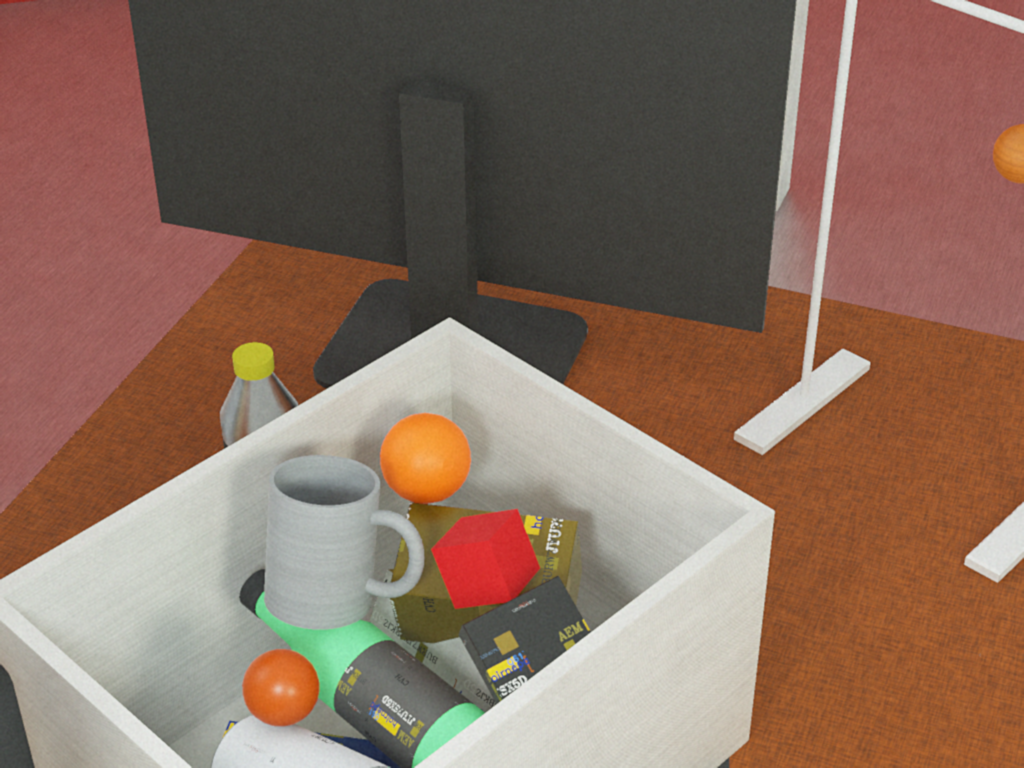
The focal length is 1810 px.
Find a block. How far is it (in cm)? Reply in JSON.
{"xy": [486, 559], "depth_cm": 115.3}
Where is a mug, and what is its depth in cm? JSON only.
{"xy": [329, 543], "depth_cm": 115.3}
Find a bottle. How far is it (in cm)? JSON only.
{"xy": [374, 684], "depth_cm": 115.3}
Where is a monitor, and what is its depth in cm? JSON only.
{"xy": [481, 153], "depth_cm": 150.4}
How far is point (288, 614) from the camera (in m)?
1.18
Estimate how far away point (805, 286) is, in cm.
293.3
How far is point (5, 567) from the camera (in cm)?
143.4
